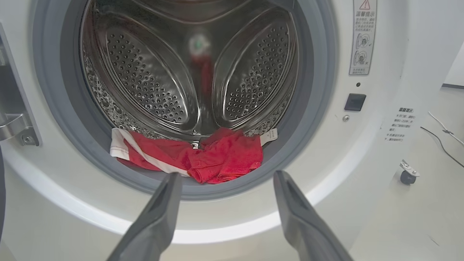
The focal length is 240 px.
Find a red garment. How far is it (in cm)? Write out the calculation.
Location: (230, 156)
Opposite edges: (116, 156), (262, 155)
Apparent span = √((262 - 116)² + (156 - 155)²) = 146 px
Actual span ≈ 20.2 cm
Depth = focal length · actual span / apparent span = 240 · 20.2 / 146 = 33.2 cm
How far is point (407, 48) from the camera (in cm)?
23.8
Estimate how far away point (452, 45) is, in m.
0.240
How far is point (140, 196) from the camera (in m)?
0.350
